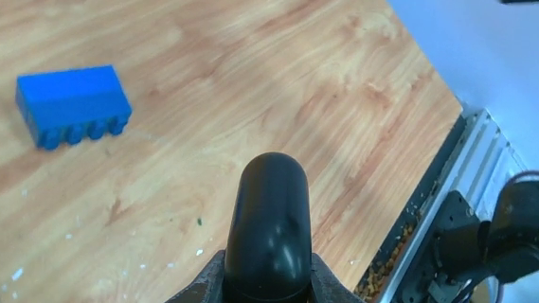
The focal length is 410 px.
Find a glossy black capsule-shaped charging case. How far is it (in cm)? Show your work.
Pixel: (268, 237)
Edges: (228, 242), (311, 244)
Size in pixels = sqrt((311 - 228)**2 + (244 - 242)**2) = 83 px
Physical size ~ 2.5 cm
Distance from the camera = focal length * physical size / size in pixels = 410 * 2.5 / 83 = 12.3 cm
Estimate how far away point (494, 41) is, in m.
0.596
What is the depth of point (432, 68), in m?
0.611
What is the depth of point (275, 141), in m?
0.404
